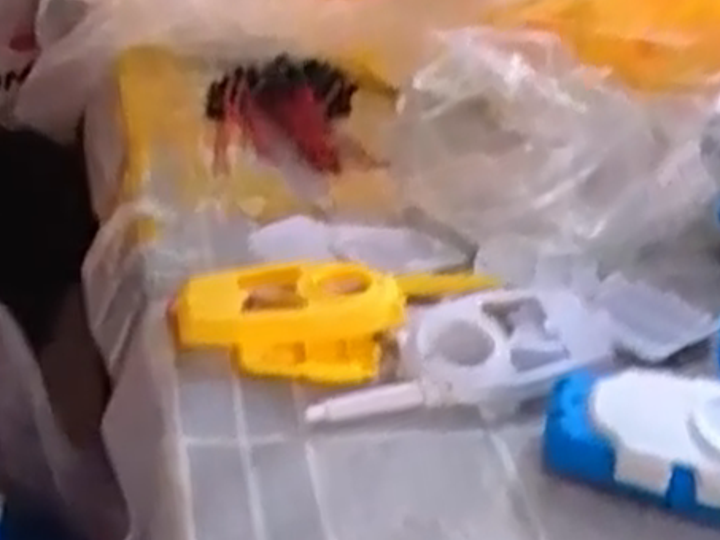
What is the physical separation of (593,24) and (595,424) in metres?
0.33

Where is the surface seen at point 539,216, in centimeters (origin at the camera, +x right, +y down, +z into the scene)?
(9.2, -2.7, 63.8)

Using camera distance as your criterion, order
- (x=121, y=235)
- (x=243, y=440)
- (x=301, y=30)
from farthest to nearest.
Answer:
(x=301, y=30) → (x=121, y=235) → (x=243, y=440)

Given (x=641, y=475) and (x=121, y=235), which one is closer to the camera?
(x=641, y=475)

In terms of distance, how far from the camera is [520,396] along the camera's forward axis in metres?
0.57

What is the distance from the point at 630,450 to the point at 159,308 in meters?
0.25

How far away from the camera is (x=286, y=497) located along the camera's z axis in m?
0.52

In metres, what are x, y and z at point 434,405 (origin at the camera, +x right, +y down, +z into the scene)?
(0.034, 0.062, 0.572)

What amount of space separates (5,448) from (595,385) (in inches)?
16.22

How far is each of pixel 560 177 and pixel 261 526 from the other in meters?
0.25

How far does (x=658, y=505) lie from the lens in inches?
20.62

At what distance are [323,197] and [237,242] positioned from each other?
8.1 cm

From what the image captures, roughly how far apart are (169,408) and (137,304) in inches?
5.16

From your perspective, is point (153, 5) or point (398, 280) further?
point (153, 5)

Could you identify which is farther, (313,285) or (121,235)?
(121,235)

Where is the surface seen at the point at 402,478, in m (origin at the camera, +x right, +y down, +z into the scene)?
(0.018, 0.089, 0.534)

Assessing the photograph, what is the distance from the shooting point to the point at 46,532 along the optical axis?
80.7 centimetres

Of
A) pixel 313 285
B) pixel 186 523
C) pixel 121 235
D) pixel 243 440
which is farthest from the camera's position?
pixel 121 235

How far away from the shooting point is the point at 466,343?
582mm

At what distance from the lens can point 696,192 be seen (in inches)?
25.78

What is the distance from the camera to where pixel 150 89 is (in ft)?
2.70

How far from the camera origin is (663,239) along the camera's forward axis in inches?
27.22

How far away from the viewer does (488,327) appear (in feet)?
1.94
